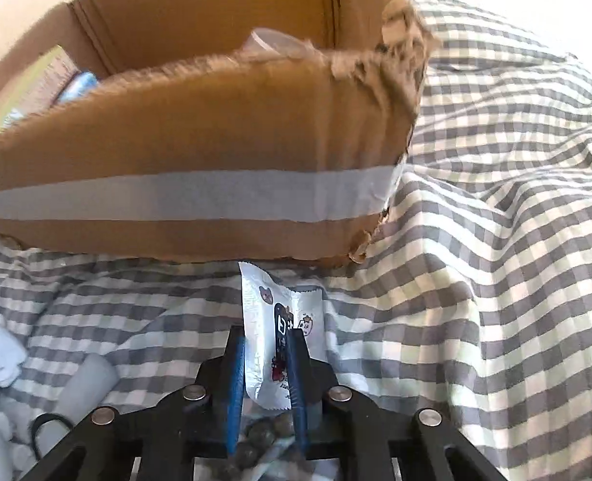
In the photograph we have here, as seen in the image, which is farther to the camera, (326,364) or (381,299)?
(381,299)

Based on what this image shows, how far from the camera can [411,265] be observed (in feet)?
0.463

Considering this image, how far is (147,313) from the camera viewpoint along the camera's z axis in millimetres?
160

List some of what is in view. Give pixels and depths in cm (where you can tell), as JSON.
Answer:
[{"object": "green-printed carton", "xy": [39, 75]}, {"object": "white snack packet", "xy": [276, 321], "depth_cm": 12.3}, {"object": "open cardboard box", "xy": [179, 152], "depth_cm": 7.9}, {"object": "grey tube", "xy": [88, 389], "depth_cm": 11.5}, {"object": "dark bead bracelet", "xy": [261, 437]}]

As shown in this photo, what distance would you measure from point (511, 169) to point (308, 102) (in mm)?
228

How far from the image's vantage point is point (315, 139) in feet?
0.248

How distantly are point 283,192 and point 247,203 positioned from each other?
0.046 feet

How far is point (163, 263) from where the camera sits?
0.192 metres

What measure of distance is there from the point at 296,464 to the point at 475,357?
9.0 centimetres

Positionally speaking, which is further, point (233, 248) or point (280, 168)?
point (233, 248)

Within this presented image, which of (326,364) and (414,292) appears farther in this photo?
(414,292)

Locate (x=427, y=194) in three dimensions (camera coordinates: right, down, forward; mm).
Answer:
(76, -27, 159)

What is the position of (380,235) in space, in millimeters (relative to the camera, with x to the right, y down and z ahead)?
(48, -3, 163)

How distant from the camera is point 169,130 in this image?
7.1cm

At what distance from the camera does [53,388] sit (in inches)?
4.80

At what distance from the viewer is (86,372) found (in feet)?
0.392

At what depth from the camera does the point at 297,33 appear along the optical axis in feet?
0.764

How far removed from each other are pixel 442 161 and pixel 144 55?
308 mm
